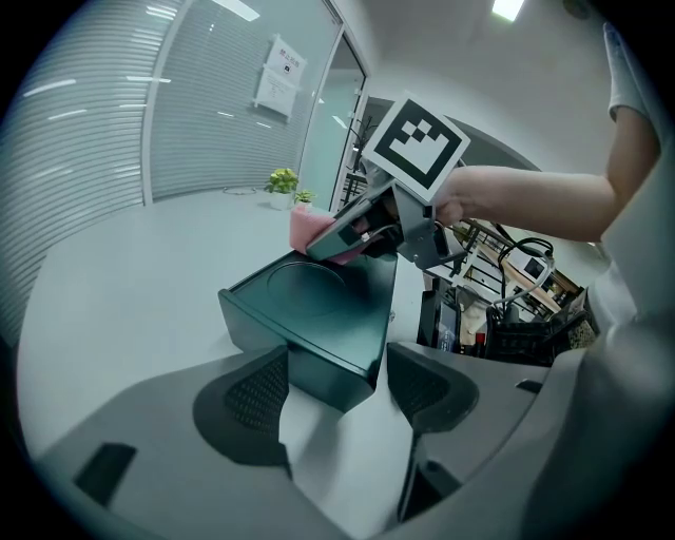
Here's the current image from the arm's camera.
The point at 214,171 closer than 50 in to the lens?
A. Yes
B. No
A

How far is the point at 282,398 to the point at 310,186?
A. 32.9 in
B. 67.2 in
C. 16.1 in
B

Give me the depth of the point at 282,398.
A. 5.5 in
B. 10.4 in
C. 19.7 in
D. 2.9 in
D

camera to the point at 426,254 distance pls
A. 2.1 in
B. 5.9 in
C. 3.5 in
B

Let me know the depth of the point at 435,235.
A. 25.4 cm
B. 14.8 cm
B

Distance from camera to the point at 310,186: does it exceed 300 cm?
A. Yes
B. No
B

